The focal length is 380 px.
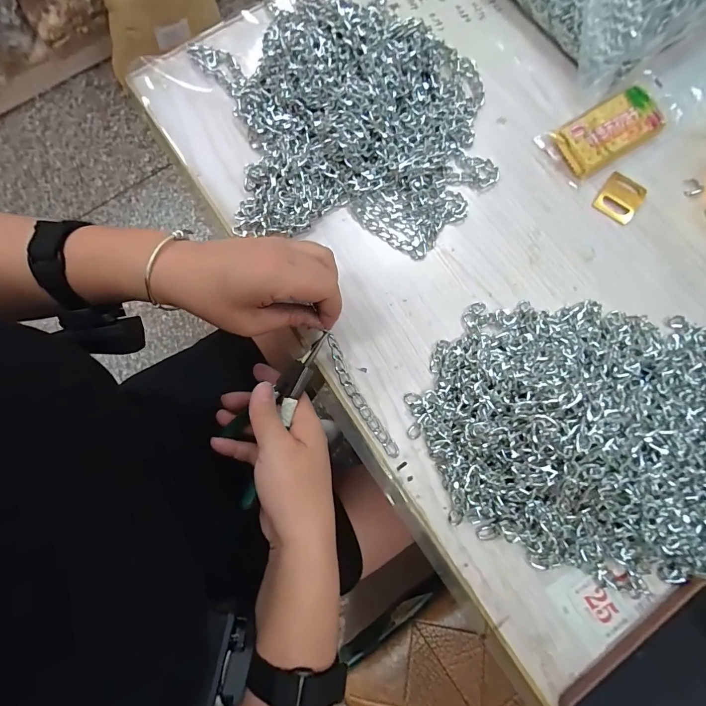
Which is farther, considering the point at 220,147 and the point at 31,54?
the point at 31,54

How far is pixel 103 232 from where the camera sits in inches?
11.53

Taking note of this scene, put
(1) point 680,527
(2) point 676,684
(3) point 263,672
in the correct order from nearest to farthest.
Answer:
(3) point 263,672, (1) point 680,527, (2) point 676,684

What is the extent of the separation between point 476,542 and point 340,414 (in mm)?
155

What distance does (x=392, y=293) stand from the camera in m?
0.360

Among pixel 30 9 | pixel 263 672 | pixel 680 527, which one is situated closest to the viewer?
pixel 263 672

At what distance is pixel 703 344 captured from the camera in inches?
13.56

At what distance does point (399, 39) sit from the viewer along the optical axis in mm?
358

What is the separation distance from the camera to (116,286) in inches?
11.46

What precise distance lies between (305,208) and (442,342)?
0.178 m

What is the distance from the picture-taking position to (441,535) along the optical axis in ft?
1.054

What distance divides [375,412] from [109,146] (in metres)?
1.432

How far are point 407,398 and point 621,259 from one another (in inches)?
9.79

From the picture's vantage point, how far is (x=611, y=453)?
10.83 inches

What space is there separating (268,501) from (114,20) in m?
1.542

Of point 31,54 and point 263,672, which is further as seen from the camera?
point 31,54

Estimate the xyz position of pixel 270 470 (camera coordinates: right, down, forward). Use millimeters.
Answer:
(-58, 83, 270)

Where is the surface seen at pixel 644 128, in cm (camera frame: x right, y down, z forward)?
(28.5, -22.0, 37.4)

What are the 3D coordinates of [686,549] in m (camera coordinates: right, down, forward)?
(0.261, 0.153, 0.299)

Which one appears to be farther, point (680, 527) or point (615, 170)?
point (615, 170)

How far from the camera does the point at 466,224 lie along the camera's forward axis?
37.1 centimetres

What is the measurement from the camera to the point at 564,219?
0.375 metres

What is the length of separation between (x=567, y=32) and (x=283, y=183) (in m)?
0.329
